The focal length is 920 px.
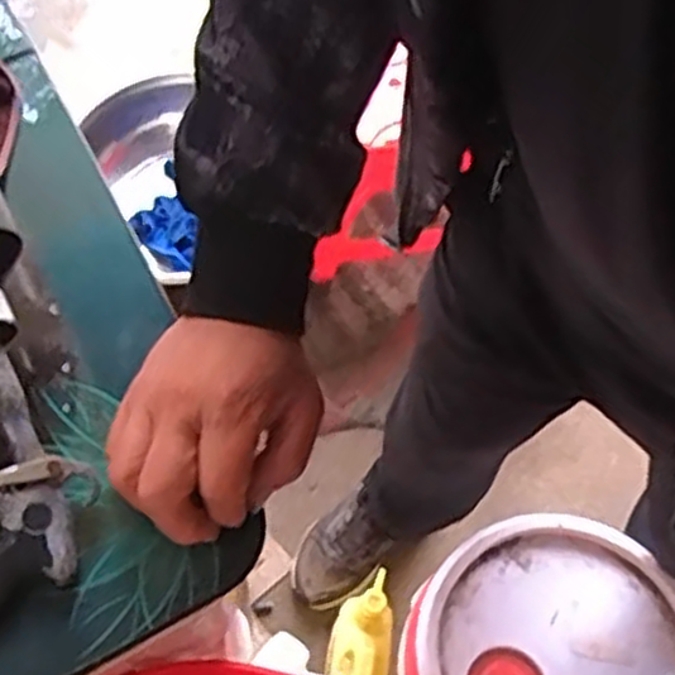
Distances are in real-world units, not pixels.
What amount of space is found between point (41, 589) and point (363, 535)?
0.85 m

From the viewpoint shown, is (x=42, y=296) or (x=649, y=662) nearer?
(x=42, y=296)

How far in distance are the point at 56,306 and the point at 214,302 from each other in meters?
0.11

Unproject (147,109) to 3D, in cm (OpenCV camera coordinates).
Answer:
(-32.8, -38.6, 157.2)

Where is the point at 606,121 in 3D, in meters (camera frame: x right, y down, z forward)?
(0.097, -0.078, 0.353)

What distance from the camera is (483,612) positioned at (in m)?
0.98

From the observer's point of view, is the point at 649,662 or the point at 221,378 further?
the point at 649,662

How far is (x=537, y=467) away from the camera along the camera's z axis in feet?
4.70

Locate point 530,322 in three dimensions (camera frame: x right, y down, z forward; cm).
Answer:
(15.2, -1.0, 76.1)

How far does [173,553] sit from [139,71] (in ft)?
4.44

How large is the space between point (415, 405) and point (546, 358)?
0.18 metres

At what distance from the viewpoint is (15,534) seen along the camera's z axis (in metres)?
0.47

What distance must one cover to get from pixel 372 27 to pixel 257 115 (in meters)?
0.07

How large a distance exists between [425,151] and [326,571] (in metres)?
0.89

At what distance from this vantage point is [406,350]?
1476 millimetres

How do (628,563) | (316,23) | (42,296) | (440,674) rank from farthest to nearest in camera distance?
(628,563), (440,674), (42,296), (316,23)

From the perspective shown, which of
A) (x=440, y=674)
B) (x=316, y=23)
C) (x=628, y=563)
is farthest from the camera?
(x=628, y=563)

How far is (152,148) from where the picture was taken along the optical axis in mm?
1629

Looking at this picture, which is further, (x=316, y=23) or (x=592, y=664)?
(x=592, y=664)

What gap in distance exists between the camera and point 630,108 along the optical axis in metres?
0.33

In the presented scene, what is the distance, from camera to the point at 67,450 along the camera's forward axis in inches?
20.50

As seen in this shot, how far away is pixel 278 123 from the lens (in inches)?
19.05

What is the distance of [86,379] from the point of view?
0.55 m
